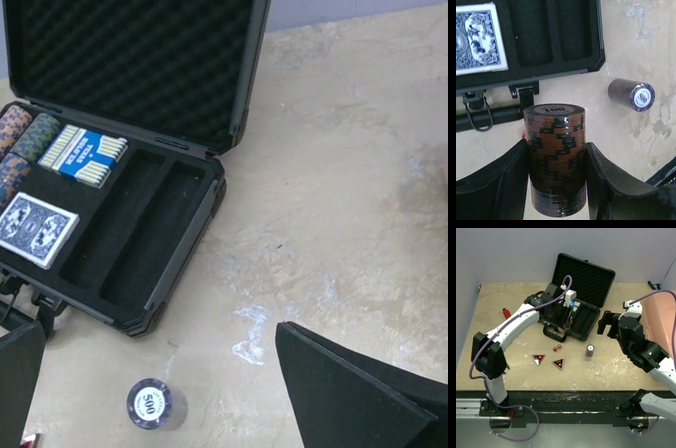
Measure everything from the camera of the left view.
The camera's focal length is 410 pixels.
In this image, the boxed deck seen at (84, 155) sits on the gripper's left.
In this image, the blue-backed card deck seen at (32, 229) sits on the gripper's left.
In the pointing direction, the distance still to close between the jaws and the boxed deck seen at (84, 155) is 0.333 metres.
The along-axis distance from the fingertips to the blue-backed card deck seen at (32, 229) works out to 0.252 metres.
